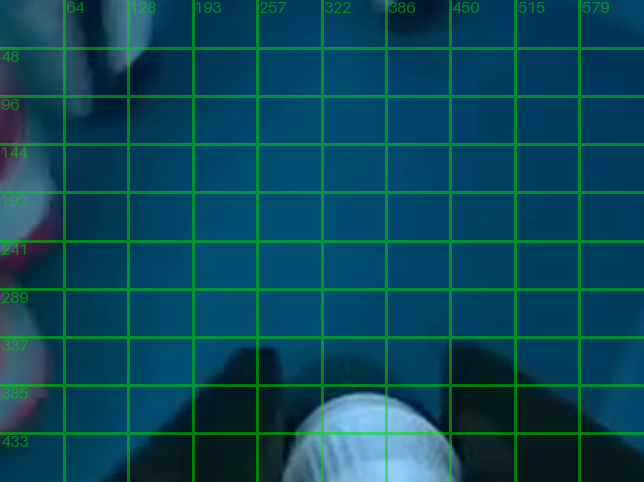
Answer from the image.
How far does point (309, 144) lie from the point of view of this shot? approximately 9.4 in
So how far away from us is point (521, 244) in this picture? approximately 9.6 in
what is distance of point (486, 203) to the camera approximately 9.6 in
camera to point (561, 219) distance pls approximately 9.7 in
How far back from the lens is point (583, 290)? approximately 9.5 in
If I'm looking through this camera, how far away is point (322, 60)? approximately 9.6 in
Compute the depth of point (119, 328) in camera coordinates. approximately 8.8 in
